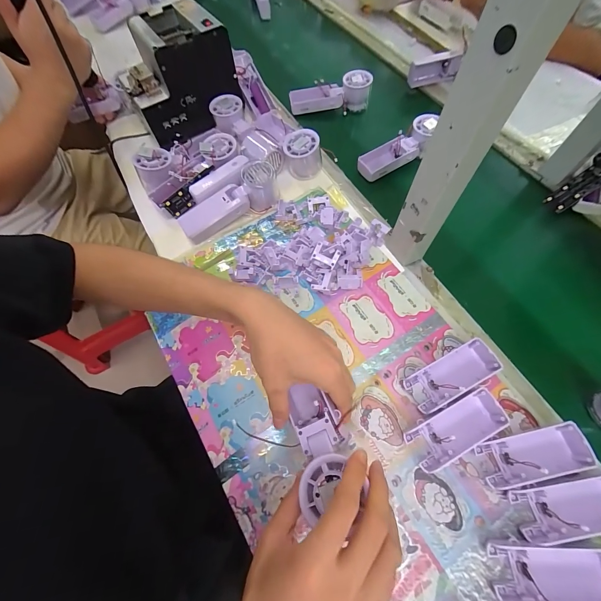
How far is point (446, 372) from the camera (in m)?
0.33
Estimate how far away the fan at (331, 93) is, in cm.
58.9
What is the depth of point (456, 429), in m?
0.31
